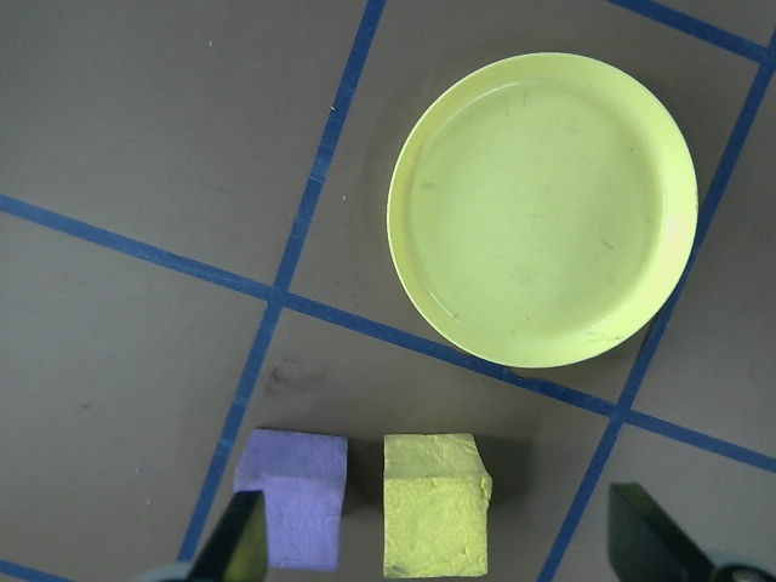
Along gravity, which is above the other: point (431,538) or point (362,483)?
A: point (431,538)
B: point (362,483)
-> A
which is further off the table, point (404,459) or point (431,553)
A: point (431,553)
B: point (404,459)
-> A
